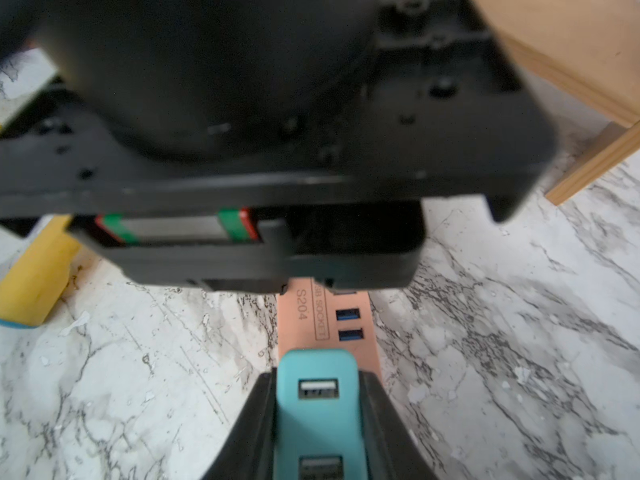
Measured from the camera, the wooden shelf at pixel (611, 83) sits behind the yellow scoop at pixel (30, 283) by 3.8 cm.
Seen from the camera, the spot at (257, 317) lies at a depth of 16.3 cm.
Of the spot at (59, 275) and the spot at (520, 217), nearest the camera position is the spot at (59, 275).
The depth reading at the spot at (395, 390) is 15.3 cm.
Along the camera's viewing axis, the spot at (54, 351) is 14.4 cm out.
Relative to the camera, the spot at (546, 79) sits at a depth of 19.0 cm.
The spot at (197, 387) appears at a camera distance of 14.4 cm.
